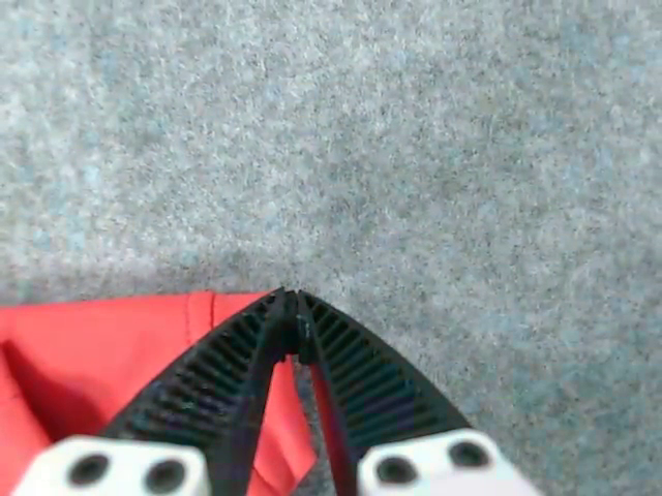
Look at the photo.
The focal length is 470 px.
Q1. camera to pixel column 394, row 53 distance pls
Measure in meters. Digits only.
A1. 0.14

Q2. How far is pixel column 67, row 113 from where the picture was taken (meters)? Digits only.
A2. 0.14

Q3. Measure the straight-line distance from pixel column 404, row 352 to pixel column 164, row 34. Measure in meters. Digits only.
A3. 0.12

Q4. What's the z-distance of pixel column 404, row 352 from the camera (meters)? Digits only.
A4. 0.15

